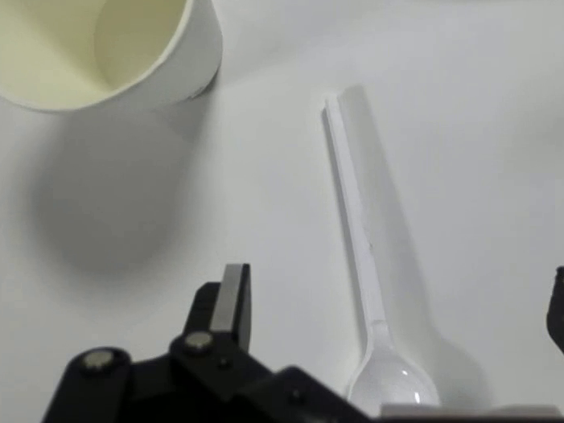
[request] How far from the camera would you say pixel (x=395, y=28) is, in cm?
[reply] 22.7 cm
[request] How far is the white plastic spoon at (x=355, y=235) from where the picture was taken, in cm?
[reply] 23.4 cm
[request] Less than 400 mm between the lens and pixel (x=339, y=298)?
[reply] Yes
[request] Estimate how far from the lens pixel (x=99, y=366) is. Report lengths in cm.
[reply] 10.6 cm
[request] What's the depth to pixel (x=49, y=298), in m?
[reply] 0.248 m
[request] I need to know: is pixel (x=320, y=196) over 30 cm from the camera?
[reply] No
